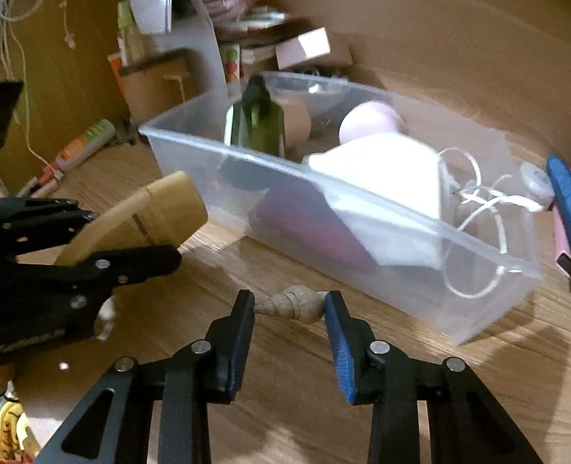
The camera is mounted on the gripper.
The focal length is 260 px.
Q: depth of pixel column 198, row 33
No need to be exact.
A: 22 cm
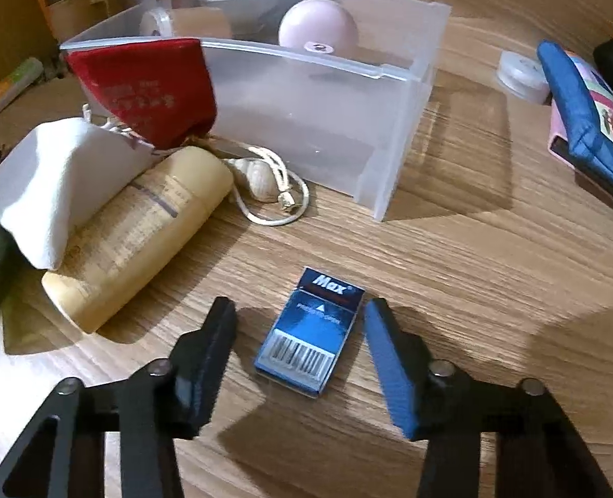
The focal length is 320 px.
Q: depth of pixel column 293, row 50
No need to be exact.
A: 11 cm
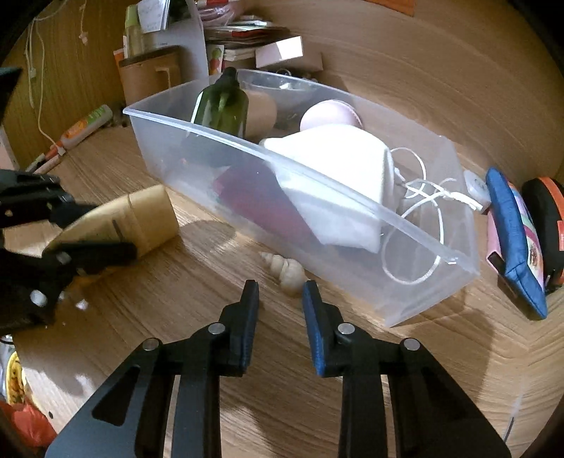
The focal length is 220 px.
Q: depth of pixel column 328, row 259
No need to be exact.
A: 12 cm
